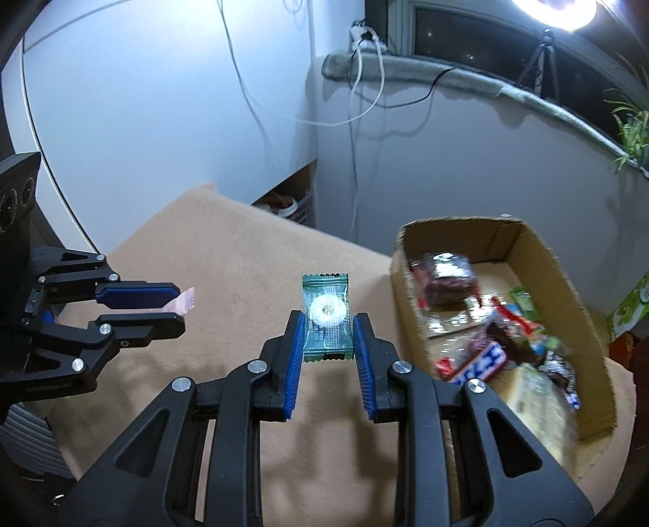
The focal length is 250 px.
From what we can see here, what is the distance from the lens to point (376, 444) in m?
0.144

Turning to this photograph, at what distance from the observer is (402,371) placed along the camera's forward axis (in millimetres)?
75

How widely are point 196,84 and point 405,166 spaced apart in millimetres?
509

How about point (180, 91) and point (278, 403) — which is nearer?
point (278, 403)

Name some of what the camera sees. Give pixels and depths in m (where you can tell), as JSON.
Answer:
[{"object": "green see-through candy", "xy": [325, 312]}, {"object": "pink candy", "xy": [185, 302], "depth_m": 0.135}, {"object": "cardboard box", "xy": [540, 251], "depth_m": 0.193}]

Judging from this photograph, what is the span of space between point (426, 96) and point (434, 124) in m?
0.070

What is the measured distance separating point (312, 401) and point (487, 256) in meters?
0.241

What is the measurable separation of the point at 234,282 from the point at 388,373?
0.213 m

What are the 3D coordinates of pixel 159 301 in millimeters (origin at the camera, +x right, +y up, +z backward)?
(-110, -30, -136)

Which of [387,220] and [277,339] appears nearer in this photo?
[277,339]

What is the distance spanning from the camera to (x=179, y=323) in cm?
12.5

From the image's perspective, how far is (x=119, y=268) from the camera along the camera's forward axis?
27.0 centimetres

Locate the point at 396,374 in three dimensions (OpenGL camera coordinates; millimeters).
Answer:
(23, -39, -74)

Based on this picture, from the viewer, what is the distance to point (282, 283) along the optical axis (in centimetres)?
25.1

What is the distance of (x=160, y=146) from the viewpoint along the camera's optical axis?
12.54 inches

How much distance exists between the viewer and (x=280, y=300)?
0.236 meters

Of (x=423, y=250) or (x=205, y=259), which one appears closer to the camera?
(x=423, y=250)

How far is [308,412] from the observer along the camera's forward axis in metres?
0.165
